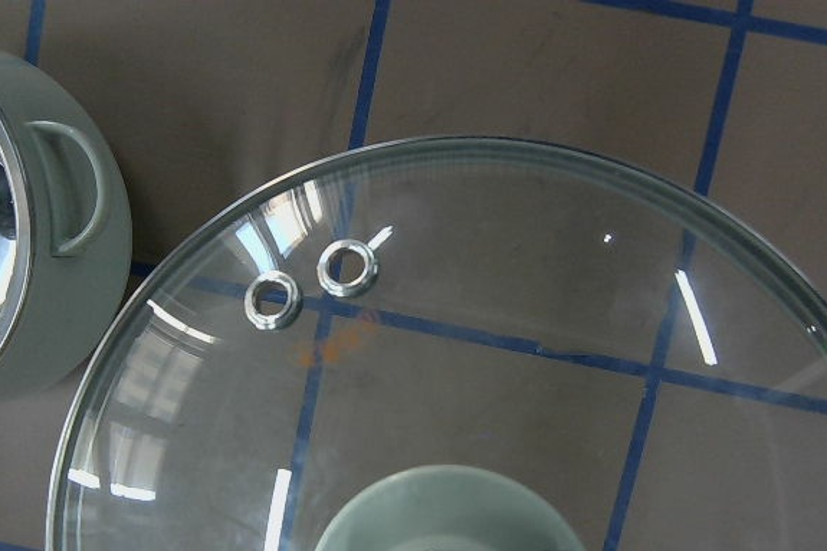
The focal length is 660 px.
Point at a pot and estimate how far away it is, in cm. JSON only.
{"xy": [26, 194], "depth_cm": 34.7}
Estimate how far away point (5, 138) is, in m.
0.345
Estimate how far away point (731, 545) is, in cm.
43.8
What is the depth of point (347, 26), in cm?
45.5
